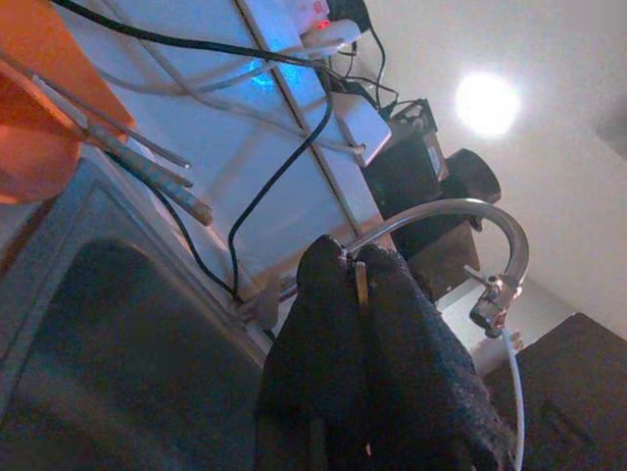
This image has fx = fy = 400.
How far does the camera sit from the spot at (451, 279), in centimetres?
~72.5 centimetres
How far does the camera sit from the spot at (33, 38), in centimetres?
~28.1 centimetres
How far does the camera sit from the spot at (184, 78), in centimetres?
~40.3 centimetres
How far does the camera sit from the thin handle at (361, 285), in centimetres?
~7.9 centimetres
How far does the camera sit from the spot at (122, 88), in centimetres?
~39.6 centimetres
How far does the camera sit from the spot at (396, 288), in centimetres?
~7.3 centimetres
